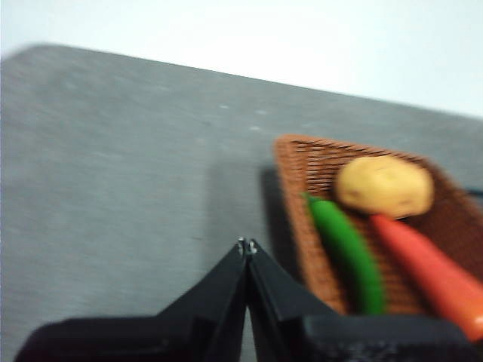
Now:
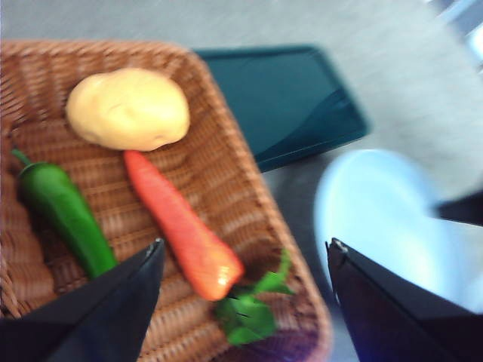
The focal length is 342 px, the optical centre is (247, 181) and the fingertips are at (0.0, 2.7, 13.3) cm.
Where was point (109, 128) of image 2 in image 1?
[371, 185]
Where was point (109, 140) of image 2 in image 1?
[366, 200]
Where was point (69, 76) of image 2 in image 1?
[336, 164]
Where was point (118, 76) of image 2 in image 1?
[378, 157]
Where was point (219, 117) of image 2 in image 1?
[457, 197]
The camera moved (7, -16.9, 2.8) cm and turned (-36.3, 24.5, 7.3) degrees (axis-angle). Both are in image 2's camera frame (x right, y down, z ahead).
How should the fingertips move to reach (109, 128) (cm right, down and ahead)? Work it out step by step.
Match in image 1: (371, 185)
Lens distortion: small
With the camera's turn undone = (371, 185) rotated by (36.3, -24.5, -7.3) degrees = (208, -69)
Parallax in y = -69 − 128 = -197 px
Pixels from centre = -69 − 181 = -250 px
Depth = (focal length × move down − pixels from centre × move ahead) / parallax = (342 × (-16.9) − (-250) × 2.8) / (-197) = (-5779.8 − (-700)) / (-197) = -5079.8 / (-197) = 25.8 cm
Right of the camera = (x − centre x) × depth / focal length = (109 − 247) × 25.8 / 342 = -10.4 cm
Down from the camera = (y − centre y) × depth / focal length = (128 − 181) × 25.8 / 342 = -4.0 cm
Offset = (right, down, depth) − fingertips = (-10.4, -4.0, 25.8) − (0.0, 2.7, 13.3) = (-10.4, -6.7, 12.5) cm
If I closed now, would that point be between the fingertips? no
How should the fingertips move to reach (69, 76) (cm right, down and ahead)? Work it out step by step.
Match in image 1: (336, 164)
Lens distortion: small
With the camera's turn undone = (336, 164) rotated by (36.3, -24.5, -7.3) degrees = (165, -103)
Parallax in y = -103 − 76 = -179 px
Pixels from centre = -103 − 181 = -284 px
Depth = (focal length × move down − pixels from centre × move ahead) / parallax = (342 × (-16.9) − (-284) × 2.8) / (-179) = (-5779.8 − (-795.2)) / (-179) = -4984.6 / (-179) = 27.8 cm
Right of the camera = (x − centre x) × depth / focal length = (69 − 247) × 27.8 / 342 = -14.5 cm
Down from the camera = (y − centre y) × depth / focal length = (76 − 181) × 27.8 / 342 = -8.5 cm
Offset = (right, down, depth) − fingertips = (-14.5, -8.5, 27.8) − (0.0, 2.7, 13.3) = (-14.5, -11.2, 14.5) cm
If I closed now, would that point be between the fingertips? no
